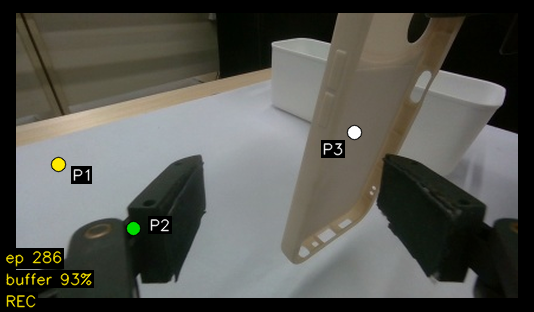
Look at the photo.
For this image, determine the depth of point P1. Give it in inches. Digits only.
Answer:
10.1
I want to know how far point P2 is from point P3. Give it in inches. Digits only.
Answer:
4.3
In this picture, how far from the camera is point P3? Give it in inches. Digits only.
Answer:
5.3
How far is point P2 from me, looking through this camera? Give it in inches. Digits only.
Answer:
2.6
